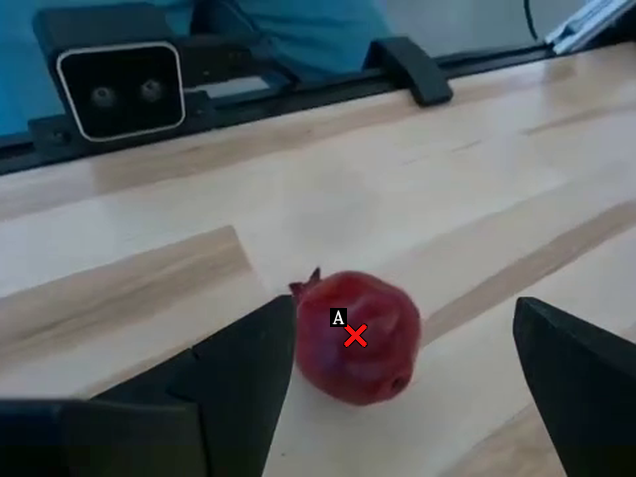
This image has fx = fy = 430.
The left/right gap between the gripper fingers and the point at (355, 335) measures 0.5 inches left.
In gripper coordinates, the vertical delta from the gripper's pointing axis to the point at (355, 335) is 0.8 inches down.
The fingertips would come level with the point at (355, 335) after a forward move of 0.9 inches.
